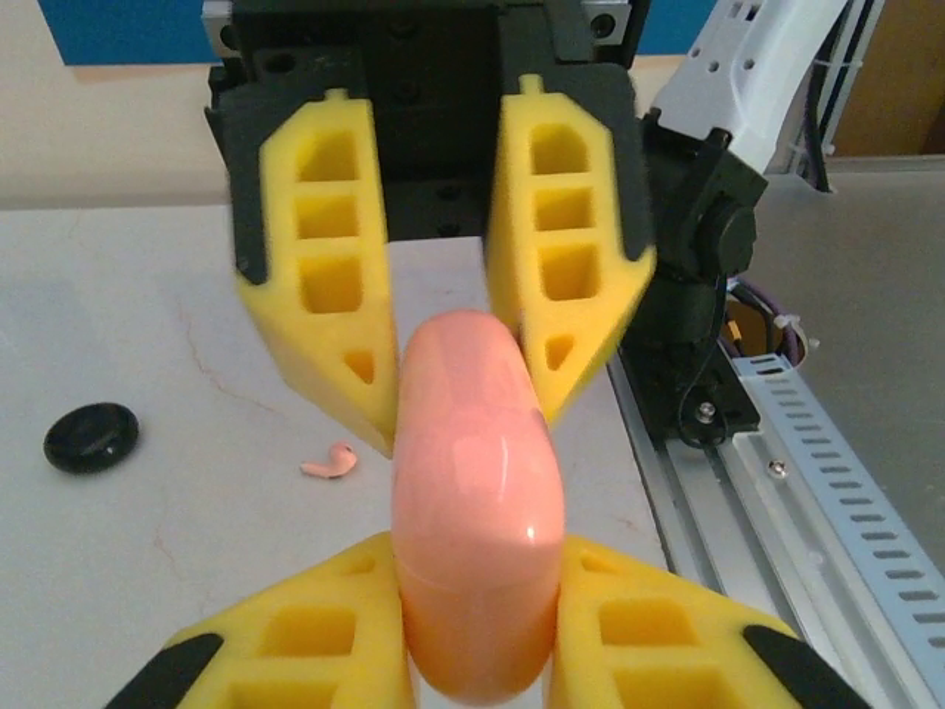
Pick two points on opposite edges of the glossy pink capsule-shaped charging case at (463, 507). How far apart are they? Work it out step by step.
Real span ~ 2.0 cm
Edges: (392, 507), (564, 507)
Span in the image = 564 - 392 = 172 px
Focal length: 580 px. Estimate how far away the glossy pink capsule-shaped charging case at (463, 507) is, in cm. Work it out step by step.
Distance from the camera = focal length * real span / span in the image = 580 * 2.0 / 172 = 6.7 cm
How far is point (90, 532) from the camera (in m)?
0.307
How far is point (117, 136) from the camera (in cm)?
62.0
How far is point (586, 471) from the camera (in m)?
0.335
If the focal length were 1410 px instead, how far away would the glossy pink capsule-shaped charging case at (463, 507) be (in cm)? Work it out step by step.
Distance from the camera = focal length * real span / span in the image = 1410 * 2.0 / 172 = 16.4 cm
